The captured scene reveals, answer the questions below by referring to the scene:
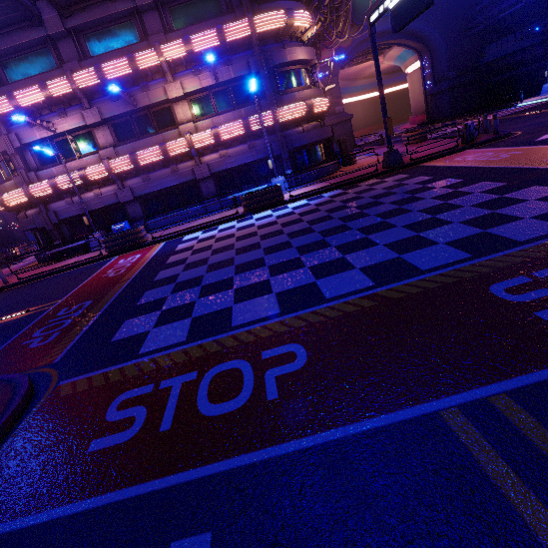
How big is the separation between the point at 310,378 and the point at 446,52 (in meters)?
48.5

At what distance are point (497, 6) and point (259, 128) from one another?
34.6m

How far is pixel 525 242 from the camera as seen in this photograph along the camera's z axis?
5899 millimetres

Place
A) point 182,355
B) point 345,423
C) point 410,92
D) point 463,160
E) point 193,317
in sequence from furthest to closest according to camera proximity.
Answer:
point 410,92, point 463,160, point 193,317, point 182,355, point 345,423

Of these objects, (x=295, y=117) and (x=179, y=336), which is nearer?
(x=179, y=336)

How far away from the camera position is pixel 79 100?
1725 centimetres

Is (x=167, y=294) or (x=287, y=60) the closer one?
(x=167, y=294)

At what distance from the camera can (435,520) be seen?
2.45 metres

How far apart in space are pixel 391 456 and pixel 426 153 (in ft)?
61.8

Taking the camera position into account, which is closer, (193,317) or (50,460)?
(50,460)

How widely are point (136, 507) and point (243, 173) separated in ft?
63.5

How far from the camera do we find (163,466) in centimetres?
348

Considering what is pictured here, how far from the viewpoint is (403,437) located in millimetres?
3089

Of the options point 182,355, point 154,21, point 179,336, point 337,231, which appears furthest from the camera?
point 154,21

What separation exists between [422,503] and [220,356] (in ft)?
10.7

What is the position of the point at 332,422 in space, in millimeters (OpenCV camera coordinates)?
(603, 1538, 3438)

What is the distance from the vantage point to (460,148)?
54.1 ft

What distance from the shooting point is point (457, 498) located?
8.33ft

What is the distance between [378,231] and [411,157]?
1216cm

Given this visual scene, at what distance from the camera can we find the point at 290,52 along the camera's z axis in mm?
17986

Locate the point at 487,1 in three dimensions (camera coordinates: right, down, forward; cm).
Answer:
(2249, -2883, 3341)

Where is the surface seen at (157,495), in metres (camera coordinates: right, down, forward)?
(-1.15, 2.16, 3.18)

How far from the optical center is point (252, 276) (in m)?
8.04
